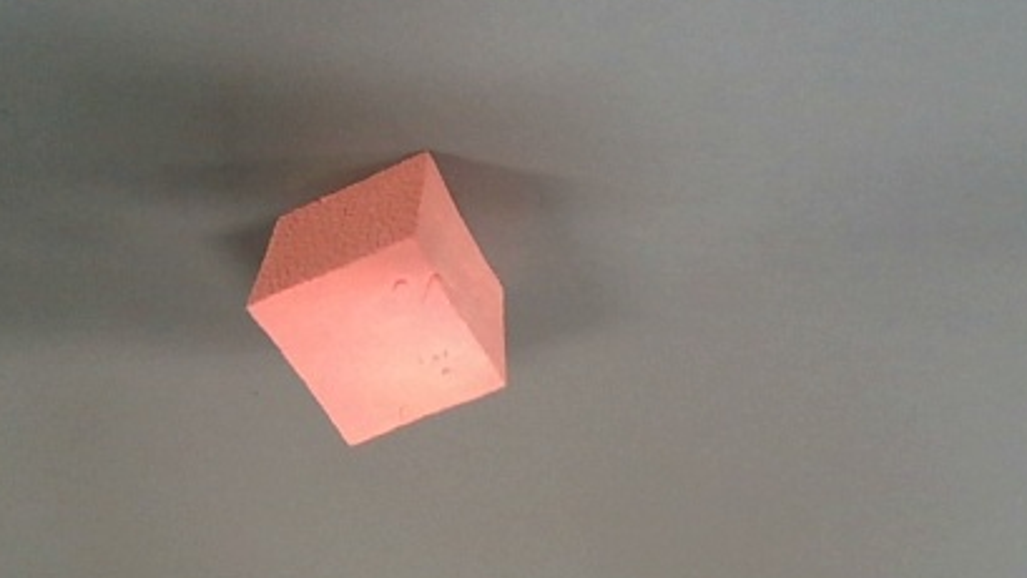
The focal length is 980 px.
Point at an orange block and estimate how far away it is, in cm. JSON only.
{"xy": [380, 300], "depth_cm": 30.3}
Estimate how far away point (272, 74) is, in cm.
32.0
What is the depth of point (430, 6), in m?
0.306
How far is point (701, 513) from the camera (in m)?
0.425
